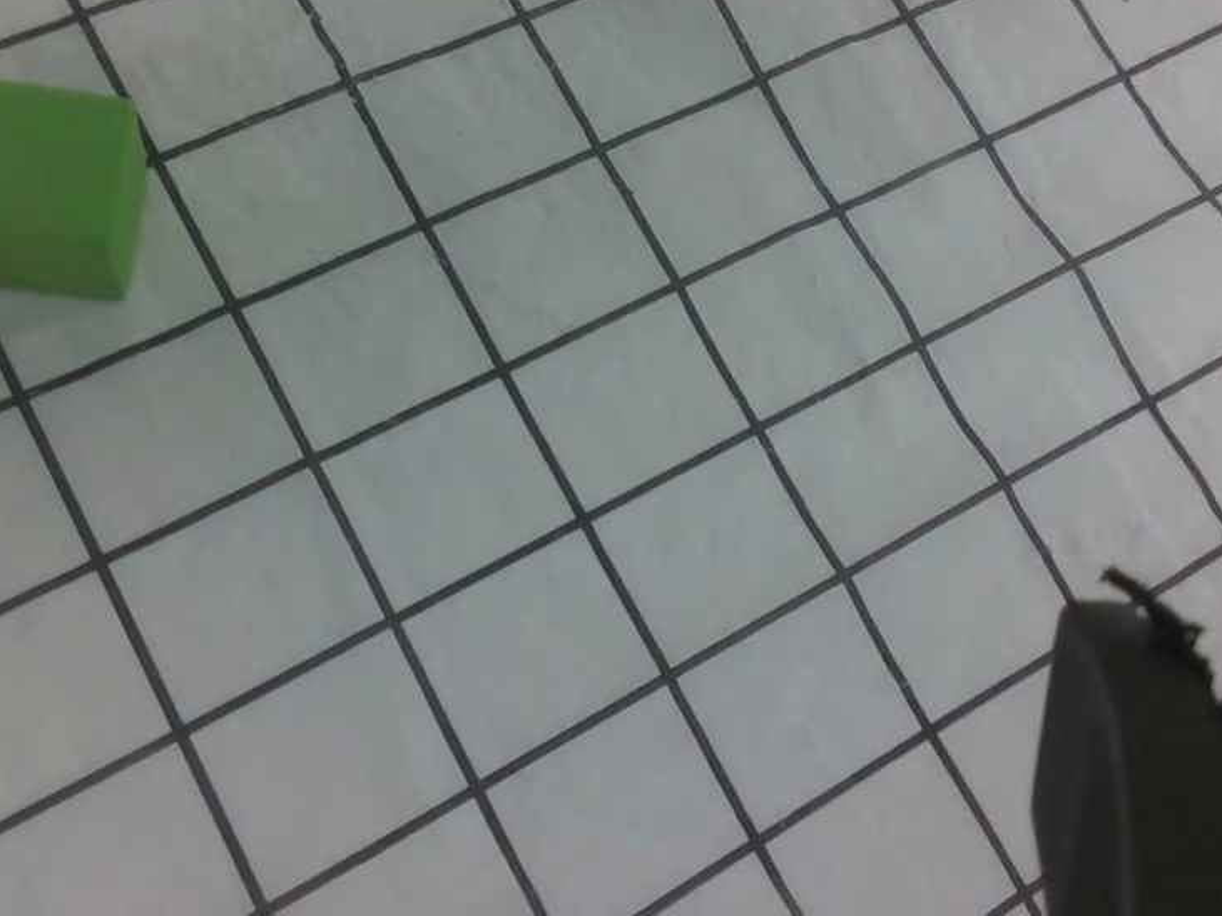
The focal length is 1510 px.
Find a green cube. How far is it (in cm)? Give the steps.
Position in the image: (39, 194)
Endpoints: (25, 288), (52, 89)
Size in pixels = sqrt((52 - 25)^2 + (288 - 89)^2) = 201 px
Real size ≈ 4.5 cm
Distance from the camera = focal length * real size / size in pixels = 1510 * 4.5 / 201 = 33.8 cm
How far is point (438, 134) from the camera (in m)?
0.38
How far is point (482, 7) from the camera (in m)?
0.39
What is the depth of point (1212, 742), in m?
0.10
